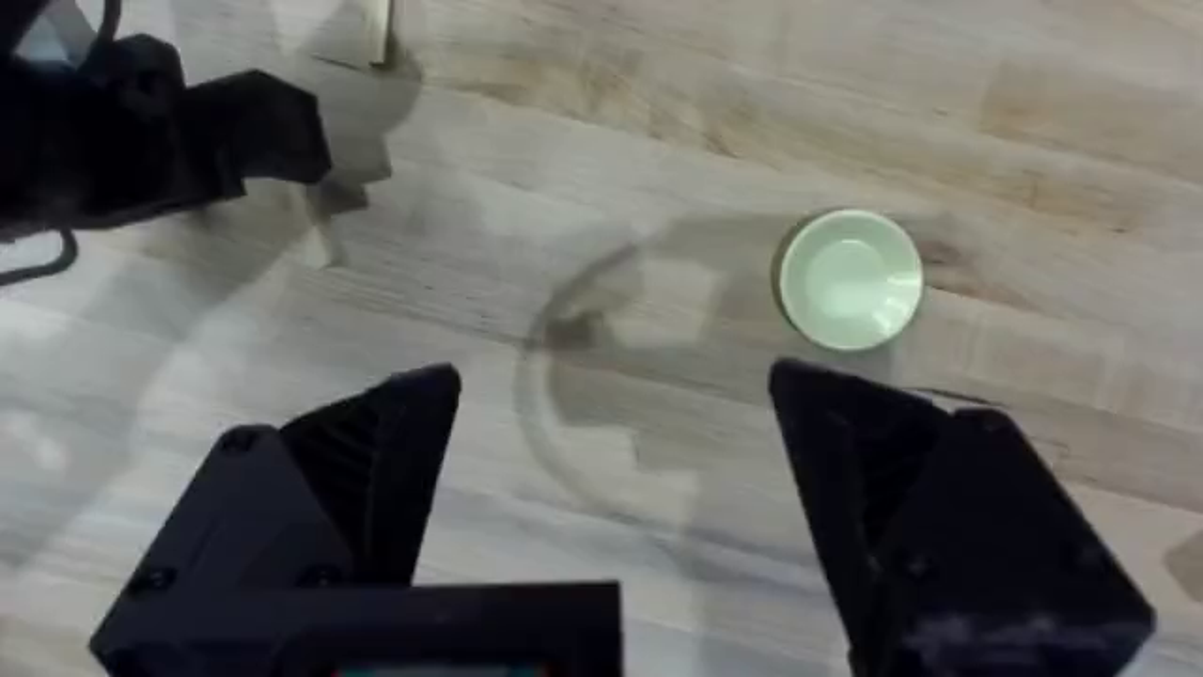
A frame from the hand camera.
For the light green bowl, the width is 0.08 m.
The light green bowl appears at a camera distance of 0.39 m.
